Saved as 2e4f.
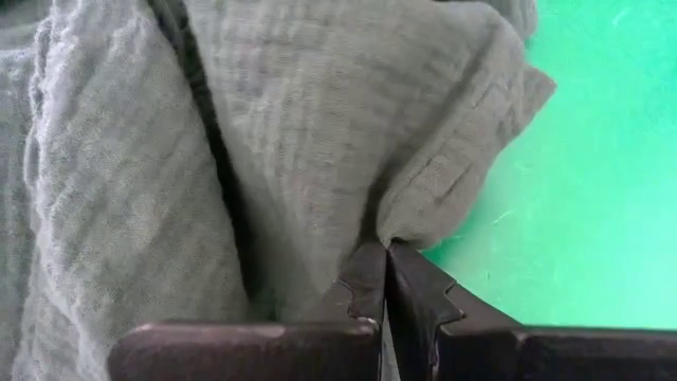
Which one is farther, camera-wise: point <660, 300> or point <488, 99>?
point <660, 300>
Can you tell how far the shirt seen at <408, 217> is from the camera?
roughly 0.108 metres
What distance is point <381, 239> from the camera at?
roughly 0.104 metres
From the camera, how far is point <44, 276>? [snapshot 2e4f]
roughly 0.092 metres
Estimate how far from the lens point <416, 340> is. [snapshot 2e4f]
roughly 0.068 metres
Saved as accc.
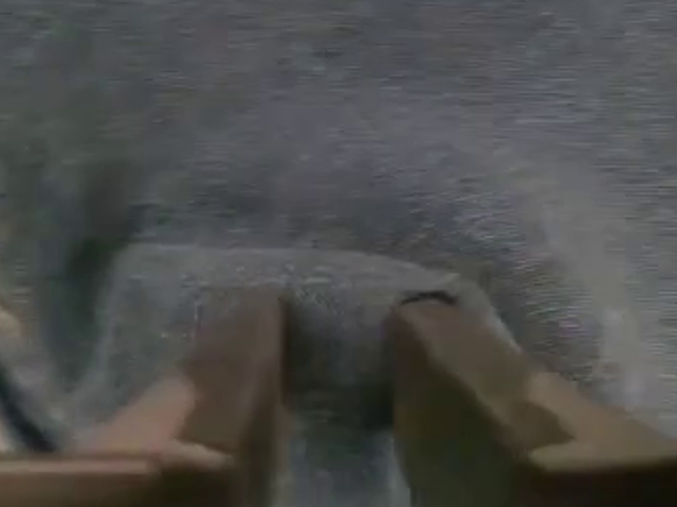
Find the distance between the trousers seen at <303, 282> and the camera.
roughly 0.106 metres
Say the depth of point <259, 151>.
roughly 0.113 metres
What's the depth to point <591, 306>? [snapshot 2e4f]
roughly 0.145 metres
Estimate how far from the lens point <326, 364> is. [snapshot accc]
roughly 0.101 metres
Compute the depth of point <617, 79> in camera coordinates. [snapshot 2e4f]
roughly 0.193 metres
